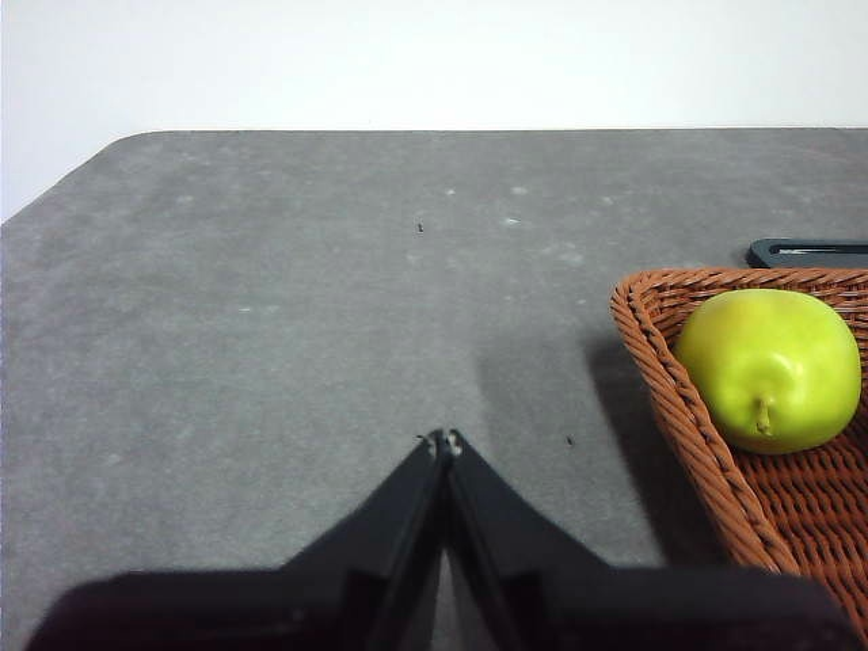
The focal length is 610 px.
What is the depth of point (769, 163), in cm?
63.8
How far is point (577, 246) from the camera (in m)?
0.477
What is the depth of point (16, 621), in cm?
22.0
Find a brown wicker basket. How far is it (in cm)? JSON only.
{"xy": [678, 393], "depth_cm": 23.1}
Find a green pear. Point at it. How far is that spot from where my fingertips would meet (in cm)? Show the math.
Where the fingertips would meet: at (443, 450), depth ≈ 13.3 cm
Green pear: at (772, 366), depth ≈ 23.3 cm
Ahead = object depth - fingertip depth = 23.3 - 13.3 = 10.0 cm
Right of the fingertips ≈ 12.4 cm
Down from the fingertips ≈ -1.2 cm
Total distance = sqrt(ahead^2 + right^2 + down^2) = sqrt(10.0^2 + 12.4^2 + (-1.2)^2) = 16.0 cm
